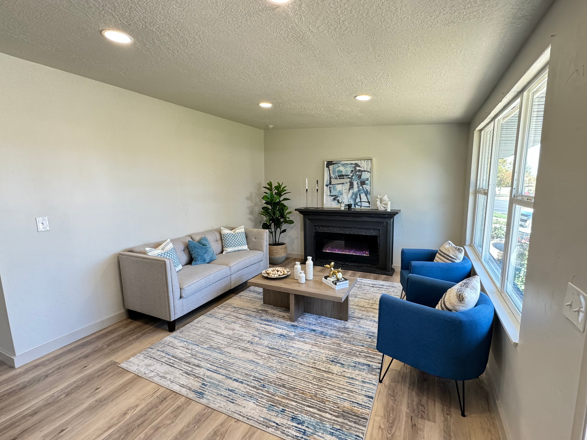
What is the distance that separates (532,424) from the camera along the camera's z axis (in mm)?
1180

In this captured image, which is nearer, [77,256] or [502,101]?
[502,101]

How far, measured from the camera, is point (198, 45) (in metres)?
1.94

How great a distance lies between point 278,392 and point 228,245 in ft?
8.13

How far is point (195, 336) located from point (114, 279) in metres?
1.12

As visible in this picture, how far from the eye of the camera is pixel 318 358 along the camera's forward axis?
232 centimetres

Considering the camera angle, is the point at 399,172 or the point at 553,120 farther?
the point at 399,172

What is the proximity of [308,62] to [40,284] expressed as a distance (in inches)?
115

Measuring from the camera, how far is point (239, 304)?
11.1ft

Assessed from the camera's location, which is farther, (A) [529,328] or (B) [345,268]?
(B) [345,268]

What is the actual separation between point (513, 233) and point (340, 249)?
3.19m

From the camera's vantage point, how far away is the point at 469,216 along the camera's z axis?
3.82 metres

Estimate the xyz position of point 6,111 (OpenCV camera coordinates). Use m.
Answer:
(-2.20, -0.83, 2.21)

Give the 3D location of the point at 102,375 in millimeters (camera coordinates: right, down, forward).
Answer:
(-1473, 1212, 2181)

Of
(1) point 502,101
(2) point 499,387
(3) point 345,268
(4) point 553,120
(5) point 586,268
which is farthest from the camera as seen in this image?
(3) point 345,268

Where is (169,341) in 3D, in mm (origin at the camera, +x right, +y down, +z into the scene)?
(-1153, 1140, 2615)

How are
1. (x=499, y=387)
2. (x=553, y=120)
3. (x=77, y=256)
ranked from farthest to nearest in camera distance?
(x=77, y=256) → (x=499, y=387) → (x=553, y=120)

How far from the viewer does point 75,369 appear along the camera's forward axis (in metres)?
2.26

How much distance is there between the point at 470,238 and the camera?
380cm

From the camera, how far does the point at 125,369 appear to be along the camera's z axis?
2.25 metres

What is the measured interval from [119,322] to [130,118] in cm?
221

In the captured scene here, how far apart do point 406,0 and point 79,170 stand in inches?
117

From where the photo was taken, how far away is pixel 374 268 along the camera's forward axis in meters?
4.55
